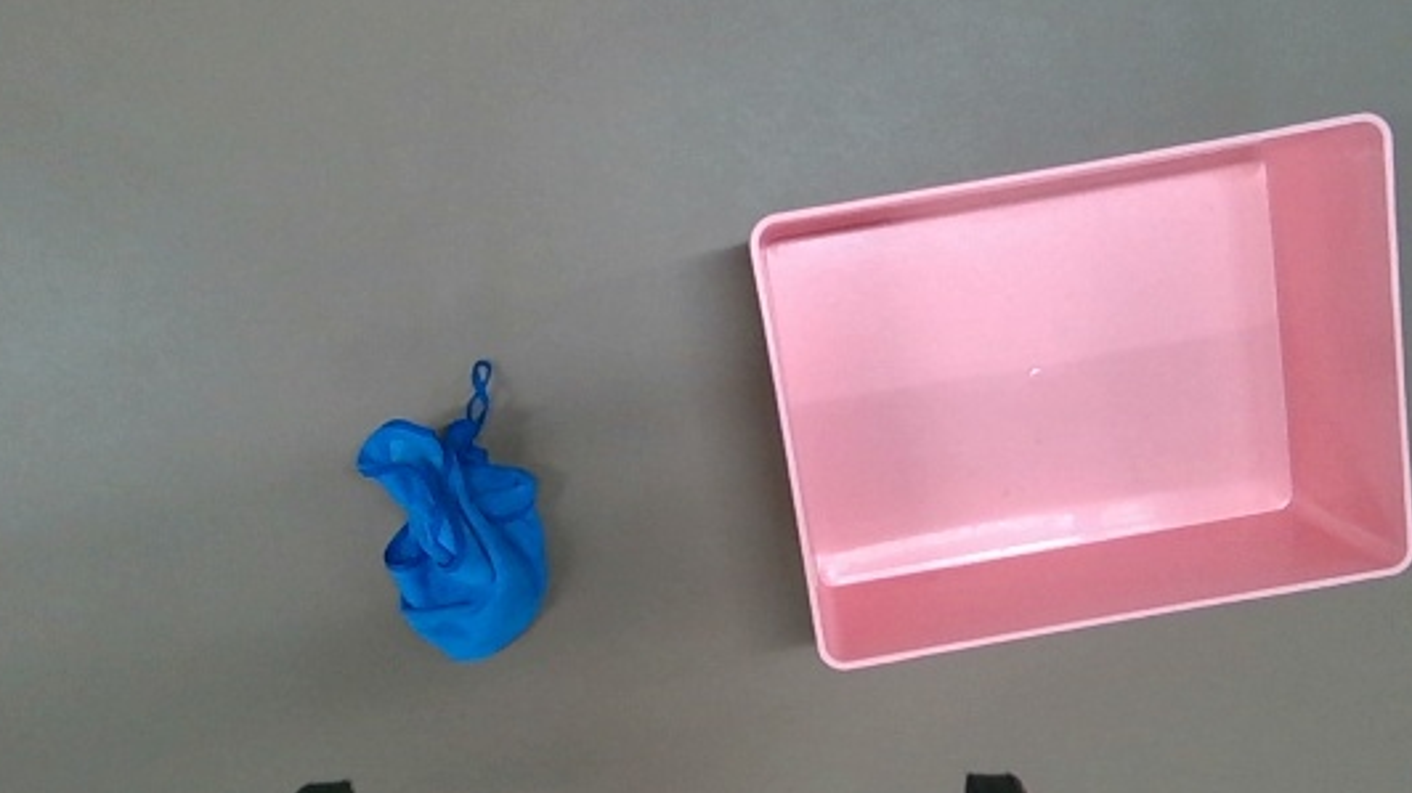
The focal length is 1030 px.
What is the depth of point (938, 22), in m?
0.589
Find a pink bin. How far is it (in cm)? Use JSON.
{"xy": [1086, 393], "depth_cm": 62.8}
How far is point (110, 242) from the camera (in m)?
0.610
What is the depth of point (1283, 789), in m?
0.681
